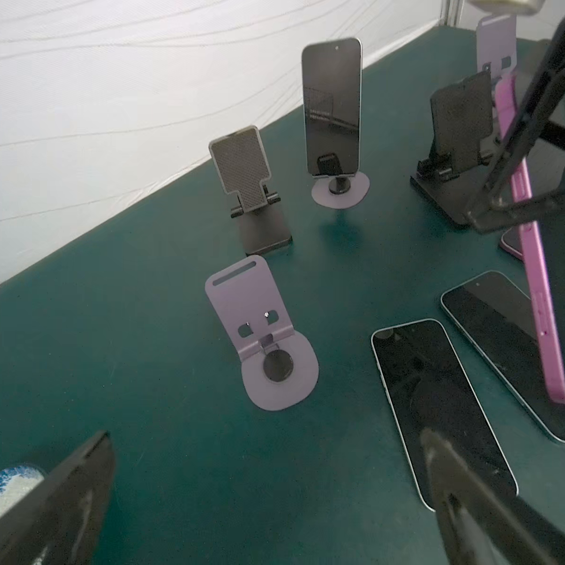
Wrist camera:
Input: In an image editor, if I drag the gripper horizontally until it overlaps the purple-cased phone located at (x=528, y=230), which direction, left or right, do I drag? Return JSON.
Output: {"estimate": "right"}
Input: If you stood where the camera is, facing the same way, which way, right or left, would you turn your head to look straight at the purple-cased phone located at (x=528, y=230)? Return JSON.
Output: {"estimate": "right"}
